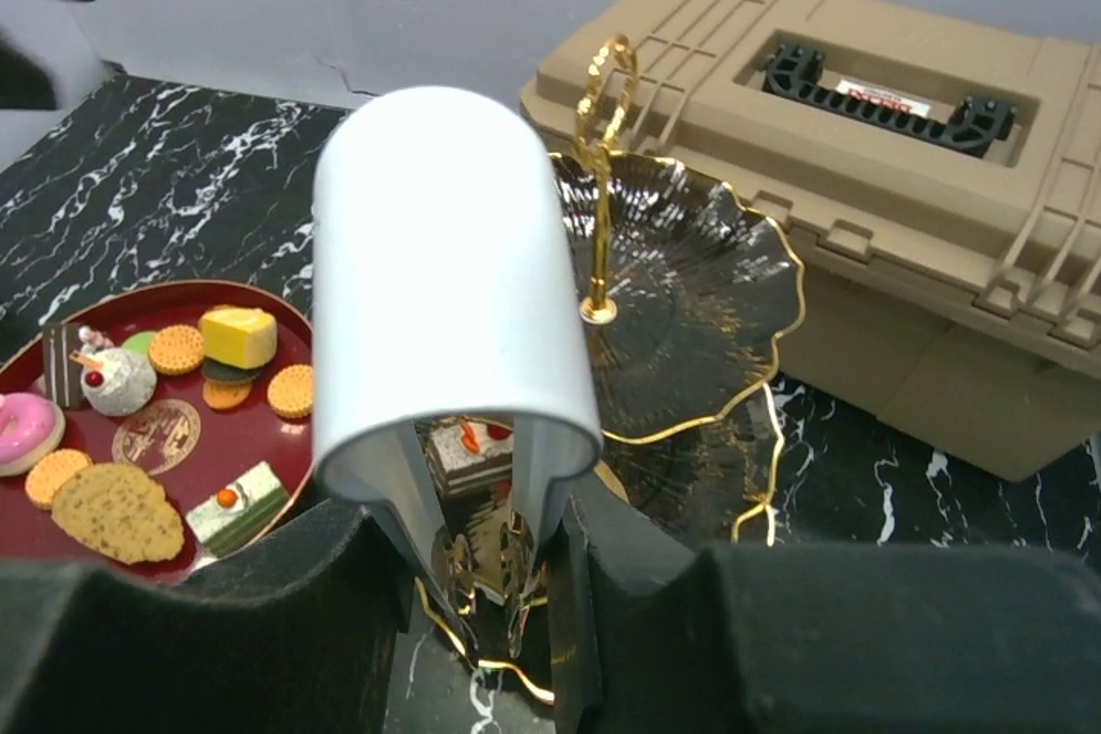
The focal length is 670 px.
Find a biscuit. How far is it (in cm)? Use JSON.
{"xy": [292, 383], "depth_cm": 54.8}
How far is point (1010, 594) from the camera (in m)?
0.032
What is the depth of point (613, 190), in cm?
30.3
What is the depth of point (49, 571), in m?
0.037
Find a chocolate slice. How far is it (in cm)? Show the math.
Position in the image: (63, 370)
Opposite edges: (61, 323), (64, 407)
Size in the image = sqrt((64 - 61)^2 + (407 - 323)^2) = 84 px
Physical size ≈ 7.0 cm
Distance = focal length * physical size / size in the image = 670 * 7.0 / 84 = 55.8 cm
